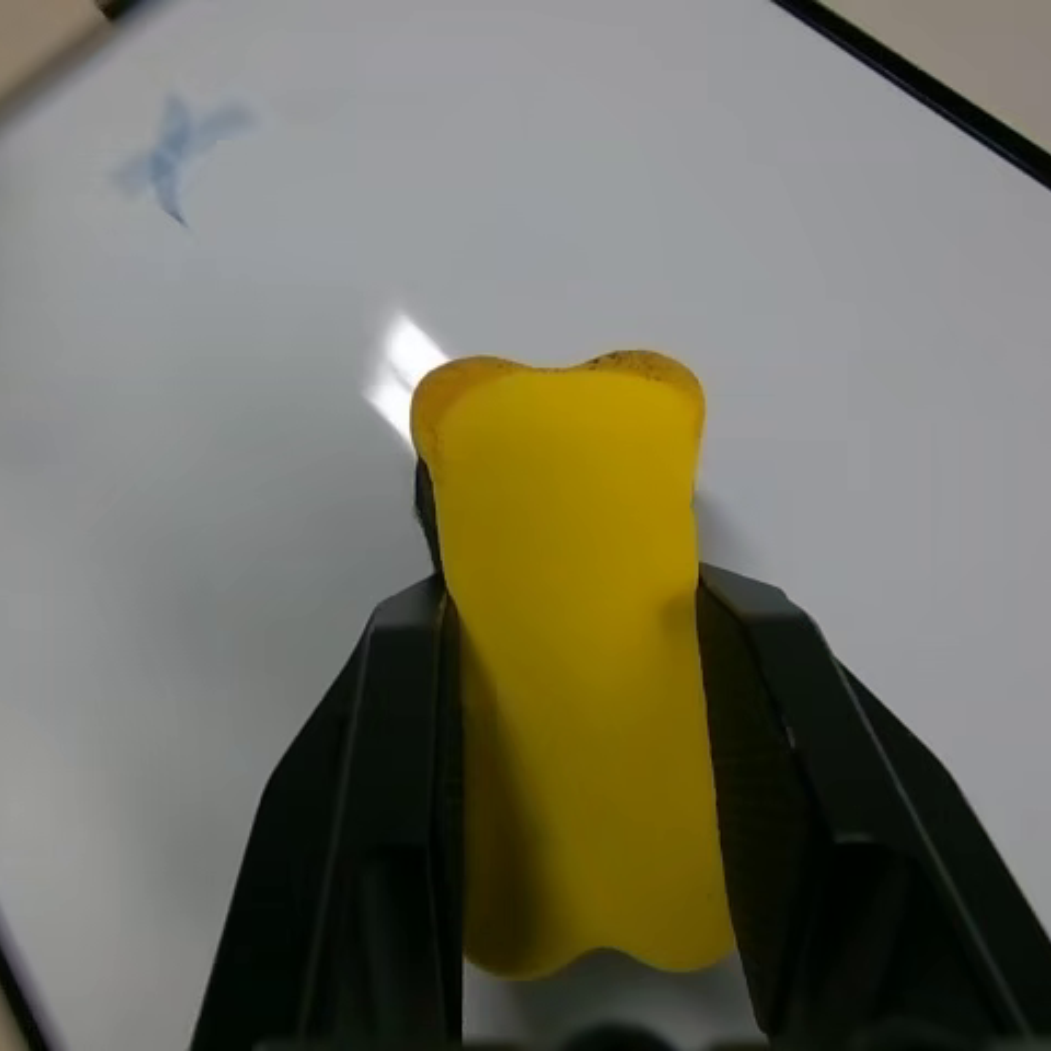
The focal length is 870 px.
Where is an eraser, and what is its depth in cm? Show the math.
Location: (572, 660)
Endpoints: (554, 368), (588, 954)
Size in the image = sqrt((588 - 554)**2 + (954 - 368)**2) = 587 px
True size ~ 6.3 cm
Distance = focal length * true size / size in the image = 870 * 6.3 / 587 = 9.3 cm
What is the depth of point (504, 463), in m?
0.098
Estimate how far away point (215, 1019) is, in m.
0.056
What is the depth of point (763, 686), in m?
0.074
